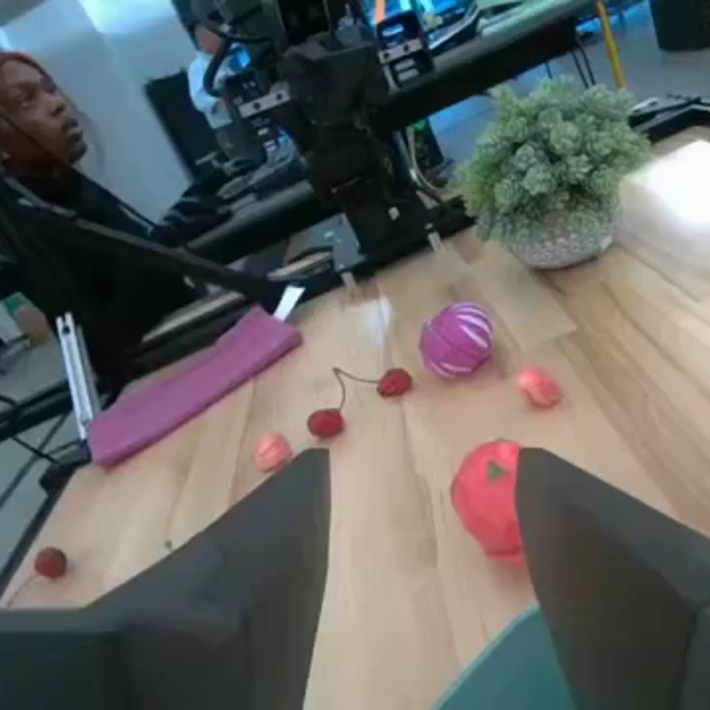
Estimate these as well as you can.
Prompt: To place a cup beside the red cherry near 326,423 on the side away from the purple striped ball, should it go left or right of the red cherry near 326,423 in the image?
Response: left

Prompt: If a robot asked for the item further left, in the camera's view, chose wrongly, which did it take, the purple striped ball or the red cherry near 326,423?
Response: the purple striped ball

